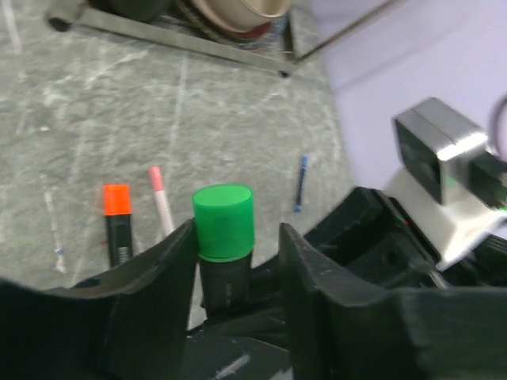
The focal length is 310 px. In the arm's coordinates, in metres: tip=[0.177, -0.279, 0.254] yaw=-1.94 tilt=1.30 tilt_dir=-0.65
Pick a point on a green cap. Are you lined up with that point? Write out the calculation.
Green cap: at (223, 214)
Spot straight below the gripper: (240, 228)
Gap right in the picture ~ -0.019 m
Gap up in the picture ~ 0.001 m
Picture right, in the arm's axes = (cos(yaw), sin(yaw)) = (cos(-1.94), sin(-1.94)) = (-0.361, -0.933)
Picture up, in the arm's axes = (-sin(yaw), cos(yaw)) = (0.933, -0.361)
Move = gap right * picture right + gap up * picture up = -0.019 * (-0.361, -0.933) + 0.001 * (0.933, -0.361) = (0.008, 0.017) m
Target = tip + move = (0.177, -0.279) + (0.008, 0.017) = (0.185, -0.262) m
Distance to move = sqrt(0.008**2 + 0.017**2) = 0.019 m
Lined up (within 0.02 m)? 0.019 < 0.02, so yes
